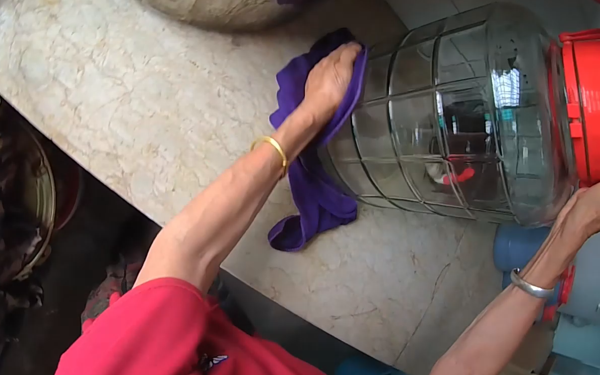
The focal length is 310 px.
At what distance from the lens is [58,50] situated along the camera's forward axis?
273 mm

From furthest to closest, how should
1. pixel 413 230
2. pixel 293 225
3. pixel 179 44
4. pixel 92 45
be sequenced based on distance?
pixel 413 230
pixel 293 225
pixel 179 44
pixel 92 45

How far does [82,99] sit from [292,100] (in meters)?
0.27

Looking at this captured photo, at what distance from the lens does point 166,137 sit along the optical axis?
1.169 feet

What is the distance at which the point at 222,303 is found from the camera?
0.40m

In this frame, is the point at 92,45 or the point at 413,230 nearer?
the point at 92,45

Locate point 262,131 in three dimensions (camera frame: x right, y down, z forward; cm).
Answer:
(-5.0, -7.7, 42.2)

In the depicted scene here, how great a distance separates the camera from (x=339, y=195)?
46.5 cm

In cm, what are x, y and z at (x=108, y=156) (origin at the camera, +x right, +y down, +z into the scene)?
(-22.6, -4.0, 31.9)

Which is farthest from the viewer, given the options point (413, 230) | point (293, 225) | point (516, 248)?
point (516, 248)

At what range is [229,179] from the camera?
0.30 m

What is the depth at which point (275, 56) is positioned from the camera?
0.43 m

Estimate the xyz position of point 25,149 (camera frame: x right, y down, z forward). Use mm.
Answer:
(-440, -72, 357)

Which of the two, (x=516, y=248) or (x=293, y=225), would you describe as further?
(x=516, y=248)

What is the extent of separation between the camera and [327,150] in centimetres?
42.9

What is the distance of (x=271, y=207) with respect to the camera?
438 millimetres

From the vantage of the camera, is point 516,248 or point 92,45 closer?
point 92,45

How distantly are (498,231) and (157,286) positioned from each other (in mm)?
955

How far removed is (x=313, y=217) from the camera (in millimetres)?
445

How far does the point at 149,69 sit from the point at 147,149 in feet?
0.34

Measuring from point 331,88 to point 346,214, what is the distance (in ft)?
0.66

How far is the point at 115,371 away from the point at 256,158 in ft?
0.77

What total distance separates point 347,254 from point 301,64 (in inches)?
12.27
